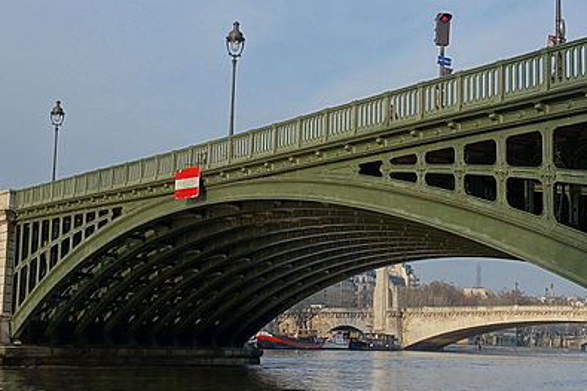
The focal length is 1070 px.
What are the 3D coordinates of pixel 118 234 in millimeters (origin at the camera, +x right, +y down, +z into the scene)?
(-7368, 1615, 45044)

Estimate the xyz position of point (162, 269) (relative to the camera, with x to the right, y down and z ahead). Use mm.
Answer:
(-6168, 3490, 50672)

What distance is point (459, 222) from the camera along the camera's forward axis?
1042 inches

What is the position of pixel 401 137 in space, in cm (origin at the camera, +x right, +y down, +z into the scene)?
(295, -158, 2915)

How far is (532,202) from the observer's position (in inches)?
1056

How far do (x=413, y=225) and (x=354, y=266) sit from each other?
71.9 ft

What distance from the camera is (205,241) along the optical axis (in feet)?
156

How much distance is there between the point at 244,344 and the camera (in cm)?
6664

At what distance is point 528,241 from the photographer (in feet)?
80.3

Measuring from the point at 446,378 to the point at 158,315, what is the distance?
1702 cm

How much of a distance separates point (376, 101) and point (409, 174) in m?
2.27

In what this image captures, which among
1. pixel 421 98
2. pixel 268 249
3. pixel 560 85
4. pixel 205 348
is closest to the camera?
pixel 560 85

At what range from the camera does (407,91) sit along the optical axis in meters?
29.0

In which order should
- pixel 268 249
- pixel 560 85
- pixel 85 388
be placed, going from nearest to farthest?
pixel 560 85, pixel 85 388, pixel 268 249

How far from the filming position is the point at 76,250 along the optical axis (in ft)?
157

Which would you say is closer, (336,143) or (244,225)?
(336,143)

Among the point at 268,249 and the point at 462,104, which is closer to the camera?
the point at 462,104

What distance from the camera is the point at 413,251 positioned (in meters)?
47.5

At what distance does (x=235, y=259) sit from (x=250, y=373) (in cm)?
857

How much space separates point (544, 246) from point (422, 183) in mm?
4836

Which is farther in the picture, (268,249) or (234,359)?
(234,359)

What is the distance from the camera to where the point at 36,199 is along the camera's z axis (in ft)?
178

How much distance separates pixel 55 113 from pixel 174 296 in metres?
12.6
